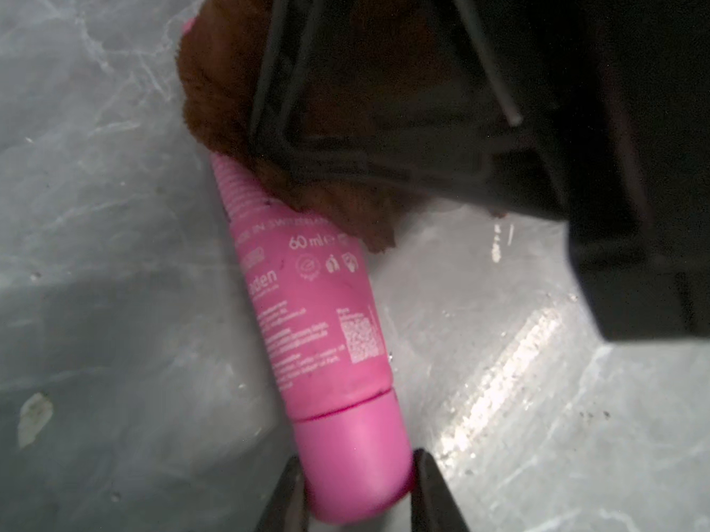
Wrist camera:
The physical width of the pink toothpaste tube comes out to 3.2 cm.
